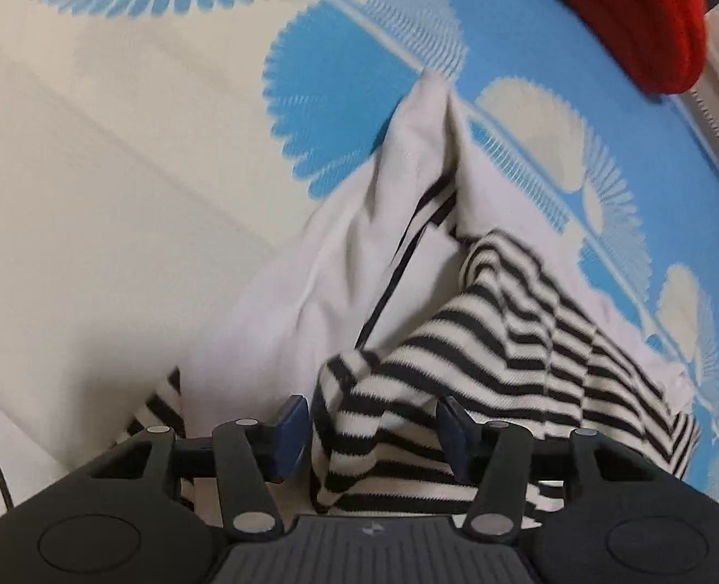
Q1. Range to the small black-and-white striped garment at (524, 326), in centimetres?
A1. 20.5 cm

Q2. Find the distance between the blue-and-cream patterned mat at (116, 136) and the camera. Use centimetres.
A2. 17.0 cm

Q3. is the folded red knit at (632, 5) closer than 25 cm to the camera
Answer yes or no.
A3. No

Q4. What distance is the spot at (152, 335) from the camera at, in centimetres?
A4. 16.1 cm

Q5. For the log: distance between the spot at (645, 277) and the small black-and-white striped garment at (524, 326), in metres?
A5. 0.251 m

